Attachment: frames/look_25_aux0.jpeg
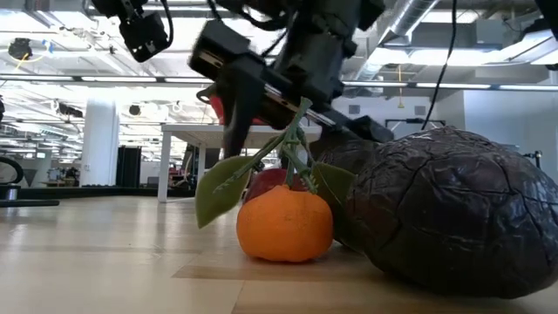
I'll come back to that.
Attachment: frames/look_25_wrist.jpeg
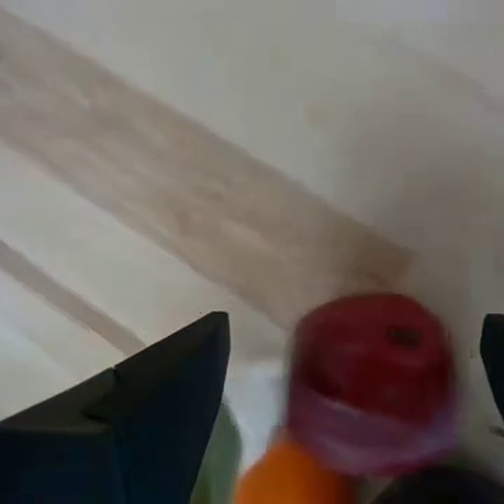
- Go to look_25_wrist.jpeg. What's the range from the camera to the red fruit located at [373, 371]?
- about 0.109 m
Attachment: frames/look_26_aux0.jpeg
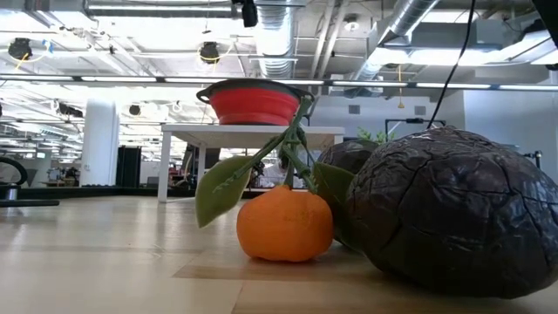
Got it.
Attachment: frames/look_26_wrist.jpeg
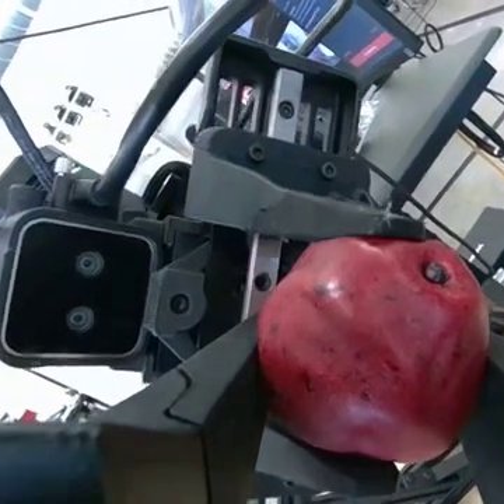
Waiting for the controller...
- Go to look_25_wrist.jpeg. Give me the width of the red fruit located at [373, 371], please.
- about 0.042 m
